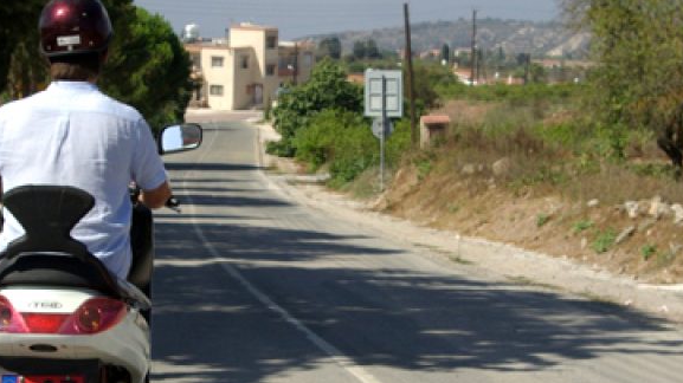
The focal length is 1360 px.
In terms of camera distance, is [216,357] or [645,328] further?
[645,328]

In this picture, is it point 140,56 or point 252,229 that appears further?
point 140,56

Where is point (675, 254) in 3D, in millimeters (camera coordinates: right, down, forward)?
(4953, 940, 20257)

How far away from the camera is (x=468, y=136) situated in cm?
3734

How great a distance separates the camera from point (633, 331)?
13.3 m

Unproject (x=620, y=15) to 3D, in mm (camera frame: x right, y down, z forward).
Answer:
(6850, -4308, 33612)

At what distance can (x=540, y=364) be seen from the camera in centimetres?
1088

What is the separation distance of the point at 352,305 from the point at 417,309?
70 cm

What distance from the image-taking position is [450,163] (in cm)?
3601

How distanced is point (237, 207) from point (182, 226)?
9323mm

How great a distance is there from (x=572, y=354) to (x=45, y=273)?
729 cm

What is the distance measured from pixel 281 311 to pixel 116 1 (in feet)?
124

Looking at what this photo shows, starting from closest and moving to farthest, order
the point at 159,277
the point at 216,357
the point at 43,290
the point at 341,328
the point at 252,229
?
1. the point at 43,290
2. the point at 216,357
3. the point at 341,328
4. the point at 159,277
5. the point at 252,229

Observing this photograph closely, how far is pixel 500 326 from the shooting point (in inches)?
523

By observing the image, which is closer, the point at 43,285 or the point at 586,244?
the point at 43,285

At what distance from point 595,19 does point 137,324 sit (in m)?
30.1

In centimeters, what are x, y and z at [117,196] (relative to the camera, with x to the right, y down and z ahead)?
(-90, 2, 548)

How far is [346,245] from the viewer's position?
81.6ft

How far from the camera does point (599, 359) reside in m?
11.3

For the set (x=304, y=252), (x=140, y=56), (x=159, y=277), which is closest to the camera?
(x=159, y=277)

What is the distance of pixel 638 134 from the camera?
1331 inches

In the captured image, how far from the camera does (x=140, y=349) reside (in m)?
5.31

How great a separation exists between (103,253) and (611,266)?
16821 mm
